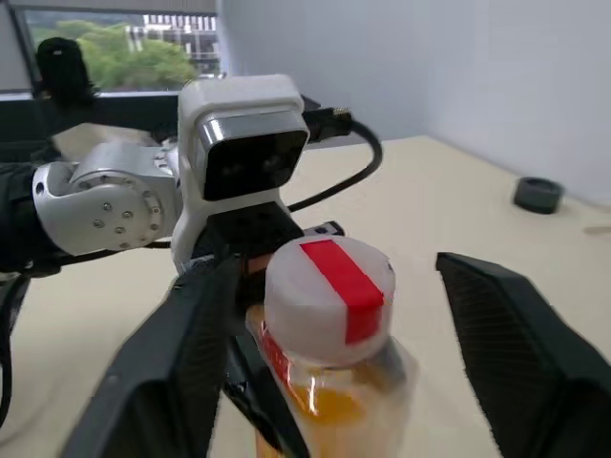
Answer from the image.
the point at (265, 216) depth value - 18.4 centimeters
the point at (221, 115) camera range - 13.6 centimeters
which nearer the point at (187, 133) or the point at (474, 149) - The point at (187, 133)
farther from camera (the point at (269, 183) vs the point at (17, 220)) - The point at (17, 220)
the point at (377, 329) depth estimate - 9.9 centimeters
